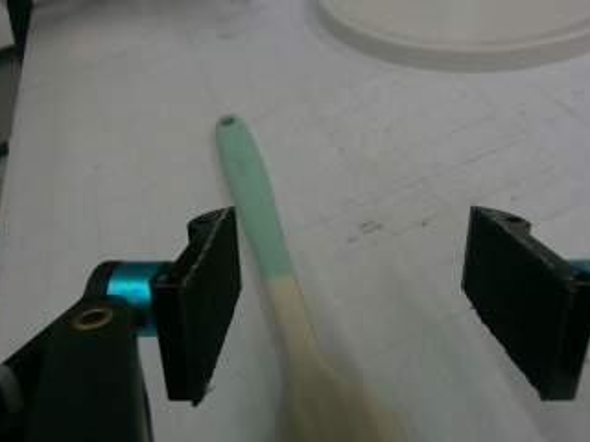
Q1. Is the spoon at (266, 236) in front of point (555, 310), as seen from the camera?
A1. No

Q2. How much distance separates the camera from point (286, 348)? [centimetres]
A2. ~13.6 cm

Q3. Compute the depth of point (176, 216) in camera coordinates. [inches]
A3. ~7.2 in

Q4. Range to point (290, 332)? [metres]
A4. ~0.139 m

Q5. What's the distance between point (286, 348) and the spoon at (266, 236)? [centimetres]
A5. ~4.8 cm

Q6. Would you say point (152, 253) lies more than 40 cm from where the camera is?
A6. No

